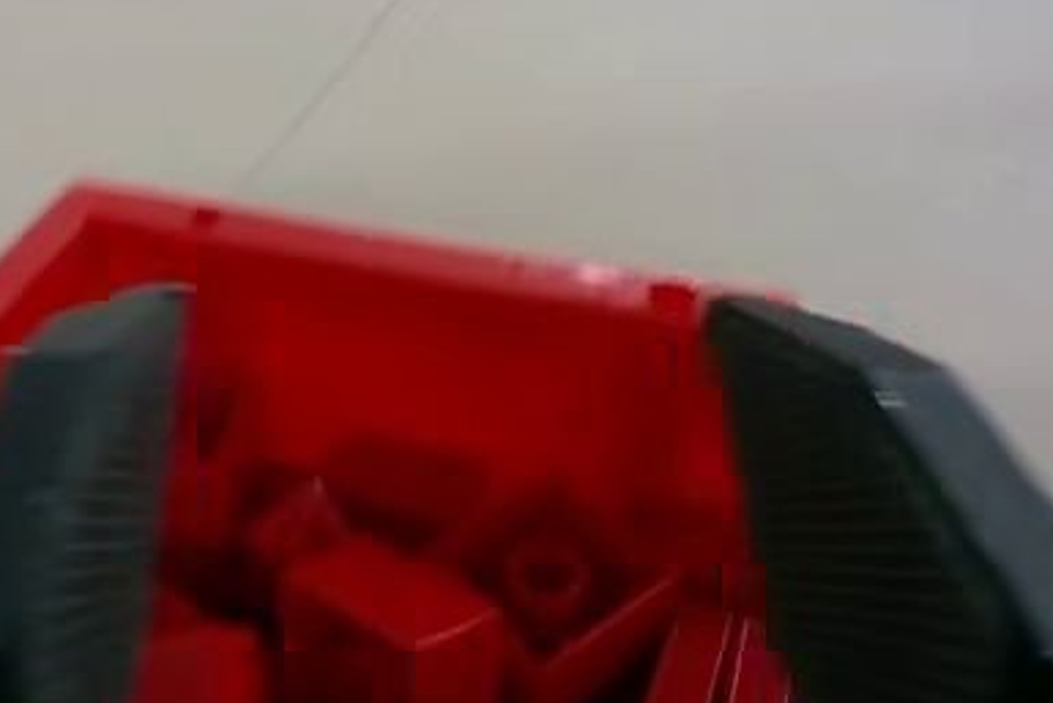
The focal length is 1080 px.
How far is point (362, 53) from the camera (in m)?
0.454
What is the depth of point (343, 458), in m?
0.224
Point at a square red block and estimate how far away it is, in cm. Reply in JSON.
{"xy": [392, 652], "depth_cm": 17.5}
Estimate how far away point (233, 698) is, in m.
0.184
